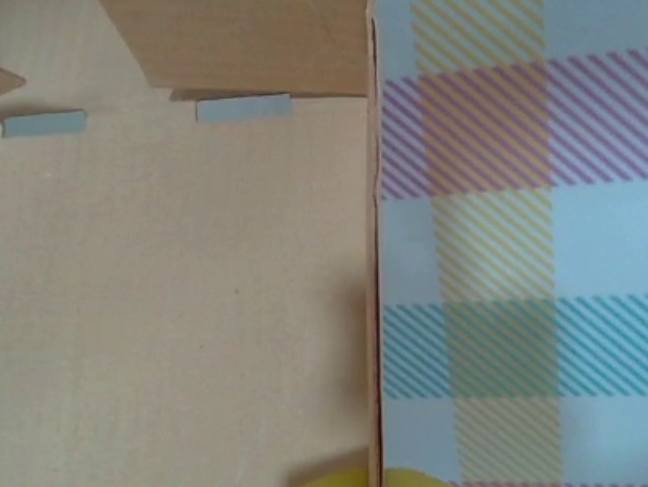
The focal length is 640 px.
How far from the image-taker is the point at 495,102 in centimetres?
44.0

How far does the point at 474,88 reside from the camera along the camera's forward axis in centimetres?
44.0

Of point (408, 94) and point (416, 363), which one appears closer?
point (408, 94)

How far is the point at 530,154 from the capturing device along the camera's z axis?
1.459 feet

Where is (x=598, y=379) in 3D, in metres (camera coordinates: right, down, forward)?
(0.219, 0.108, 0.487)

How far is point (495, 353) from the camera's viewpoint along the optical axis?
1.650 ft

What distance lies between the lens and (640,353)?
47.2 cm

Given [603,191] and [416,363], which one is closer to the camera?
[603,191]

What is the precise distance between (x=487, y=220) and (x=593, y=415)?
0.187 meters

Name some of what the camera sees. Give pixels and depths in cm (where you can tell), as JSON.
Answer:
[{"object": "plaid wall", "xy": [632, 279], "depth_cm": 45.5}, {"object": "paper box", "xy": [146, 327]}]

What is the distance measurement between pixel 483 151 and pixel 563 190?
63mm

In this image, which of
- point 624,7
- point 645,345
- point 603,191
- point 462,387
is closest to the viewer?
point 624,7

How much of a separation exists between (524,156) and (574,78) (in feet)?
0.201

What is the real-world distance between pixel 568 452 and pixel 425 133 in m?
0.293

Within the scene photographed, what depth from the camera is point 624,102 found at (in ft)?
1.372

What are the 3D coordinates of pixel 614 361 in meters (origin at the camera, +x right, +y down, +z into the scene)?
(0.228, 0.092, 0.479)

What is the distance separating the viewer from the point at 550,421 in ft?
1.677

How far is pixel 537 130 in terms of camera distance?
43.8cm
